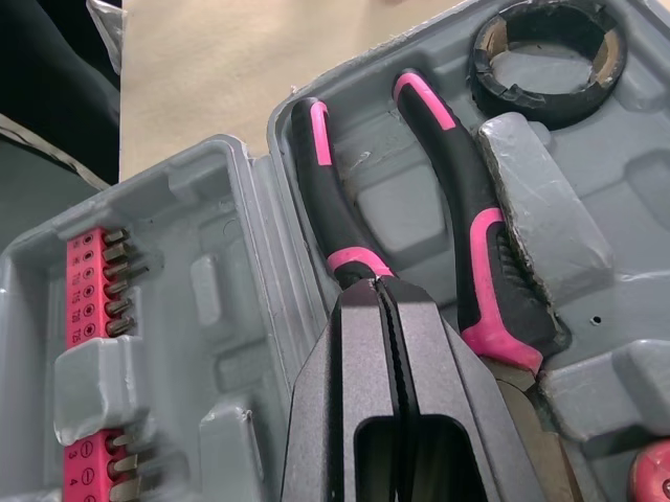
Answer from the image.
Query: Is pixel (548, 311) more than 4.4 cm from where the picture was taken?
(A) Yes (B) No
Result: (A) Yes
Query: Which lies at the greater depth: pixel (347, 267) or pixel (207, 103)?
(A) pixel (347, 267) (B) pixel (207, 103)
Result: (B) pixel (207, 103)
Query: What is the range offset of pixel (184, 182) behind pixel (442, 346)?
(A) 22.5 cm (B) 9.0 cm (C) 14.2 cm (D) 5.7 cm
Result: (B) 9.0 cm
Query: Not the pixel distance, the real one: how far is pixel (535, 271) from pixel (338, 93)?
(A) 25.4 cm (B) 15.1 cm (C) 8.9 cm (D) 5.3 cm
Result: (C) 8.9 cm
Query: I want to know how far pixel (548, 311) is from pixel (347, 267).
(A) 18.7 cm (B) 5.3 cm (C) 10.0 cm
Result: (B) 5.3 cm
